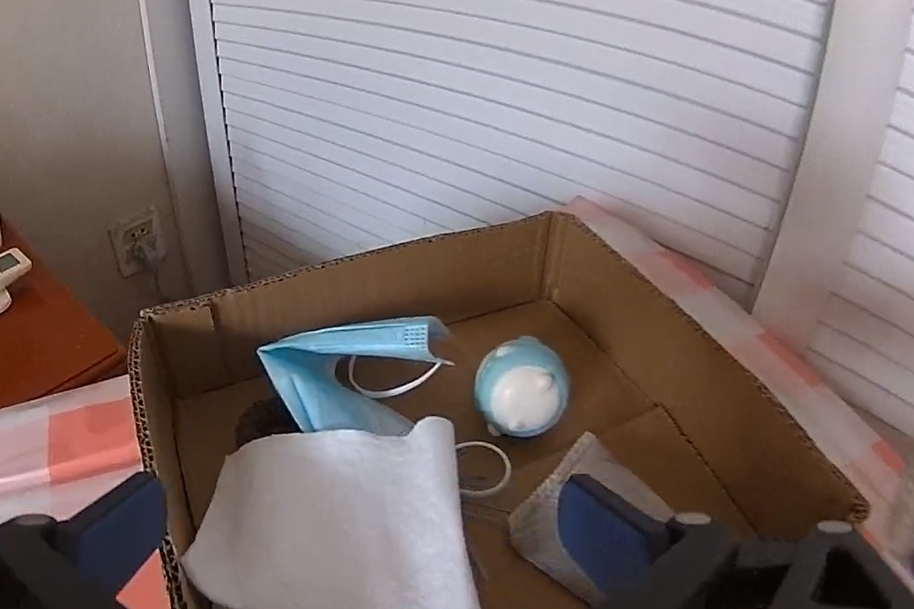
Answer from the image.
[INFO] width (the round blue toy): 1.8 inches
[INFO] farther item, the white cloth at (338, 531) vs the cardboard box: The cardboard box
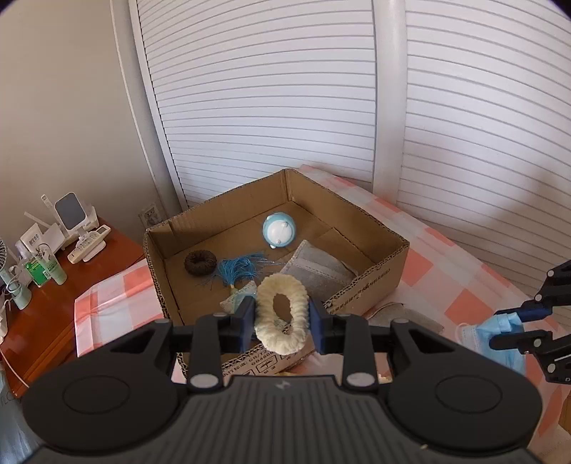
[INFO] width (the blue round toy): 1.7 inches
[INFO] farther item, the cardboard box vs the blue round toy: The cardboard box
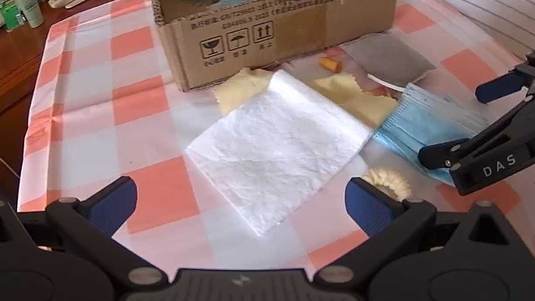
[INFO] width (the white towel): 4.3 inches
[INFO] farther item, the grey pouch at (388, 60) vs the white towel: The grey pouch
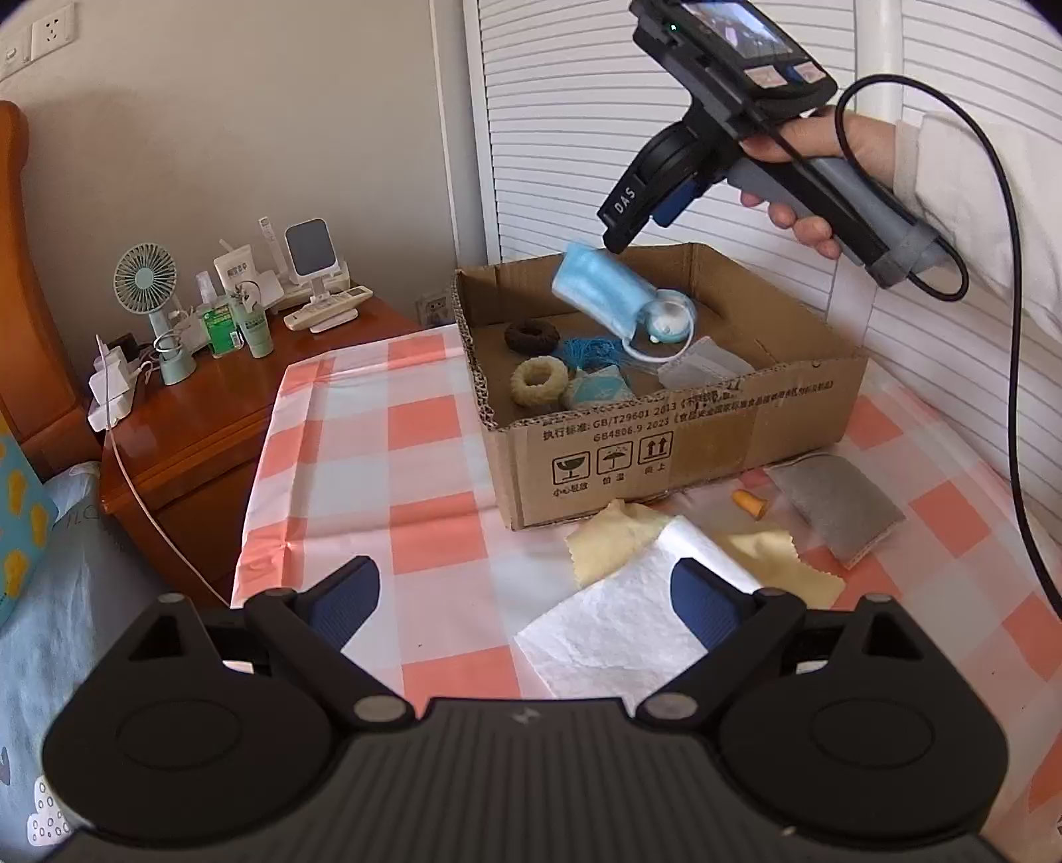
[INFO] width (the cream scrunchie): 1.6 inches
[INFO] farther item, the cream scrunchie vs the grey pouch: The cream scrunchie
